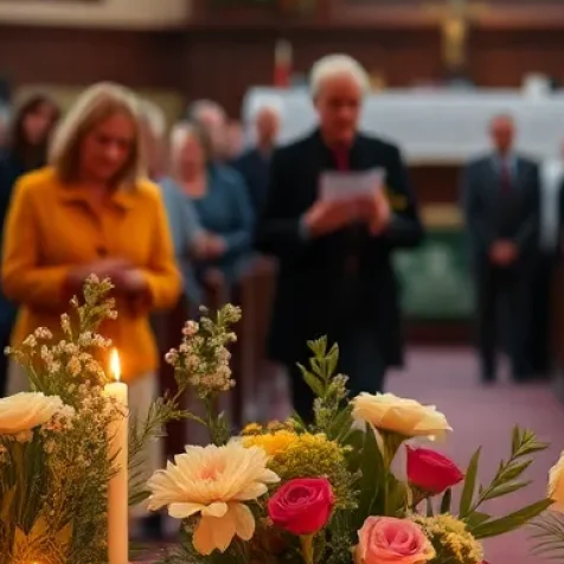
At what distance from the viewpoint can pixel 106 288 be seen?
2.55 meters

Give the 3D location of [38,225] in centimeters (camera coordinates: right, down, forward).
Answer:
(-63, -14, 618)

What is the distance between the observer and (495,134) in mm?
14779

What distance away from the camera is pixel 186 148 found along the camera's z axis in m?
9.59

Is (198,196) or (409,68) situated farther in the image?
(409,68)

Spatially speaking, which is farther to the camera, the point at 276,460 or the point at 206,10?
the point at 206,10

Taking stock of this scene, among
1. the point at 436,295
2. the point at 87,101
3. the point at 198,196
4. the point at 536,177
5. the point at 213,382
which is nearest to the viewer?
the point at 213,382

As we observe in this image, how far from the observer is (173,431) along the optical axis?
26.5 feet

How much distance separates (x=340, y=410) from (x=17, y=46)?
17.7m

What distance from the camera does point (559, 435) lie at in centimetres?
1096

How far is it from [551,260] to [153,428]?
12558 mm

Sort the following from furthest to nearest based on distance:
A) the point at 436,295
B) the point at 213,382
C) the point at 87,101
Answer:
1. the point at 436,295
2. the point at 87,101
3. the point at 213,382

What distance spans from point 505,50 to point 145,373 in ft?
46.5

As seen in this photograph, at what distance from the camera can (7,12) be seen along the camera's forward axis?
20.2 m

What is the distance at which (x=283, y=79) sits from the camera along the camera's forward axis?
1764 centimetres

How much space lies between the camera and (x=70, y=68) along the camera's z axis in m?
20.2

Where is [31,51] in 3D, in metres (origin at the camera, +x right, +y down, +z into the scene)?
(-2.10, -1.93, 20.15)

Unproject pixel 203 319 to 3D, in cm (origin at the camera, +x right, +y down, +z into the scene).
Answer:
(-8, 4, 248)

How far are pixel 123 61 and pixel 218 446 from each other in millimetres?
18039

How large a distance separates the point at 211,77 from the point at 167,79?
49 centimetres

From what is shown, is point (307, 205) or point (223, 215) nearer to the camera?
point (307, 205)

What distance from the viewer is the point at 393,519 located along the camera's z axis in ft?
7.78

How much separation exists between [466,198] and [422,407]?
1256cm
